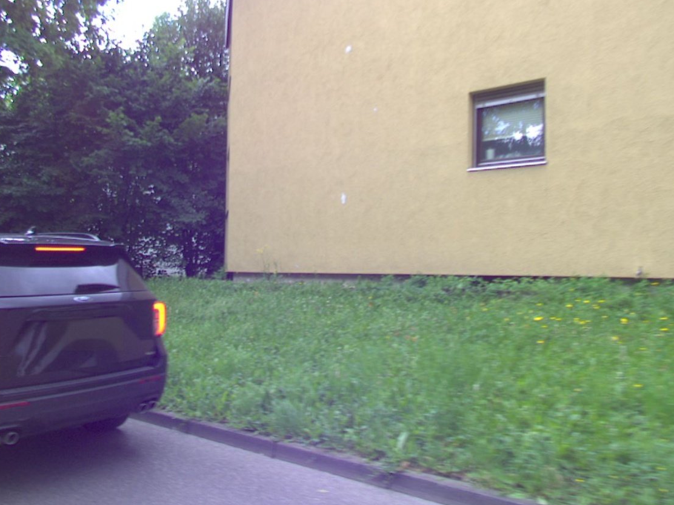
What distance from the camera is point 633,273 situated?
308 inches

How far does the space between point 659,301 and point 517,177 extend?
242 cm

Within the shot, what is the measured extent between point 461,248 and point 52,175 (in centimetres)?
954

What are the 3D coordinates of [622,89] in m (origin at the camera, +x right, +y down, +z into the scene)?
(3.50, -1.96, 7.98)

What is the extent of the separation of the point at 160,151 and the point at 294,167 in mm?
5925

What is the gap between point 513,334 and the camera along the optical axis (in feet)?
20.8

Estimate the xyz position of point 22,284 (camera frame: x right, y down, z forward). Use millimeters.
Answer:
(-2029, 204, 3699)

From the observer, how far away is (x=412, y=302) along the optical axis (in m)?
8.42

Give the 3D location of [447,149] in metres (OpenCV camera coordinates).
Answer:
(1.60, -1.49, 9.24)

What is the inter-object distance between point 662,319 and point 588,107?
9.28ft

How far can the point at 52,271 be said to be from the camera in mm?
3961

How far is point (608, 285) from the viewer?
7.72 meters

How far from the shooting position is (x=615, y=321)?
6.71 metres

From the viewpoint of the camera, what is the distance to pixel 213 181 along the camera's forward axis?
15.2m

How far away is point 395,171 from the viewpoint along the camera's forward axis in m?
9.74

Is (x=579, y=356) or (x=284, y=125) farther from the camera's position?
(x=284, y=125)

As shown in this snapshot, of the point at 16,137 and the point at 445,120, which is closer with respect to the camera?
the point at 445,120

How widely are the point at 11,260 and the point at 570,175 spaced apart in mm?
6939

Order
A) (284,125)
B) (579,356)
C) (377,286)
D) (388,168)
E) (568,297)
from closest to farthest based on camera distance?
(579,356)
(568,297)
(377,286)
(388,168)
(284,125)

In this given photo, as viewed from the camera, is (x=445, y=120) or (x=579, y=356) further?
(x=445, y=120)

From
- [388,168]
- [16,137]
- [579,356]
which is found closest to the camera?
[579,356]

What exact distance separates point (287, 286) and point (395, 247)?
186 centimetres

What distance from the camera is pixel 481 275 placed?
8.97m
